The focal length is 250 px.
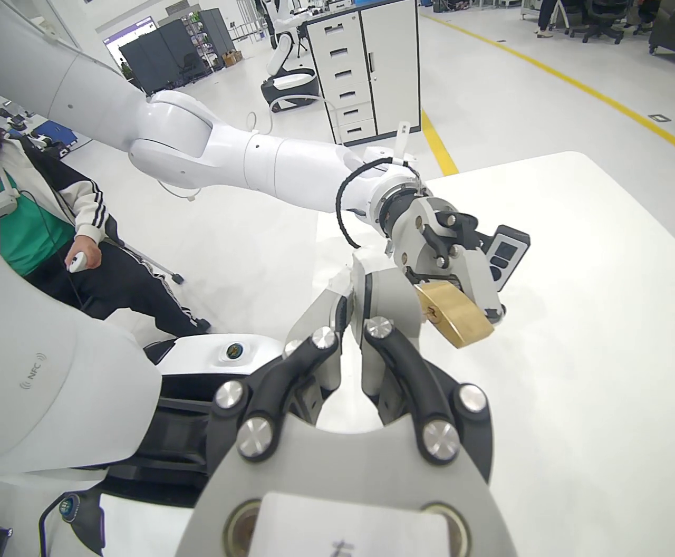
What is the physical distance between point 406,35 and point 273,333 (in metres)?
2.228

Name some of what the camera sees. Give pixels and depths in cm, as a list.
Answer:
- padlock (458, 319): 15.3 cm

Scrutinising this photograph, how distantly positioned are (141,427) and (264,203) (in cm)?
207.1

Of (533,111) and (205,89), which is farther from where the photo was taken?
(205,89)

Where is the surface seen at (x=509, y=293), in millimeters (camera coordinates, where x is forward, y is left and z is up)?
(361, -247, -32)

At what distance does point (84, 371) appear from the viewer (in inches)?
11.27

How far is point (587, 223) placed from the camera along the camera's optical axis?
397 mm

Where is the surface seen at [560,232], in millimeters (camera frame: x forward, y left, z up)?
(400, -364, 64)

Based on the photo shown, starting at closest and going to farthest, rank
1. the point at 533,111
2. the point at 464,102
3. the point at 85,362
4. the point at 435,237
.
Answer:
the point at 435,237
the point at 85,362
the point at 533,111
the point at 464,102

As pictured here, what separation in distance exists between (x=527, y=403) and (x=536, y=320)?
111mm

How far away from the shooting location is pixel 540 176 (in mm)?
486

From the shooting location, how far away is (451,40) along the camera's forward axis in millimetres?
3828

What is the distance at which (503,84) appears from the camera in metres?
2.564

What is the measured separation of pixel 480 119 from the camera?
2222 millimetres

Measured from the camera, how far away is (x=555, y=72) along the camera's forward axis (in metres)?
2.510

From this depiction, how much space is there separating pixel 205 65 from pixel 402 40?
15.419ft

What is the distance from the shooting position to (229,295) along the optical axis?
5.346 feet
